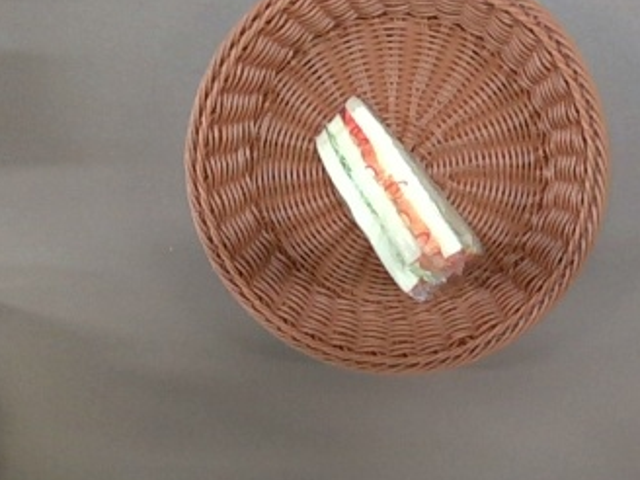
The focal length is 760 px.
[request] will need to grip the woven bowl at (475, 77), how wide is it
I need it in centimetres. Leave out the unit.
[reply] 28.9
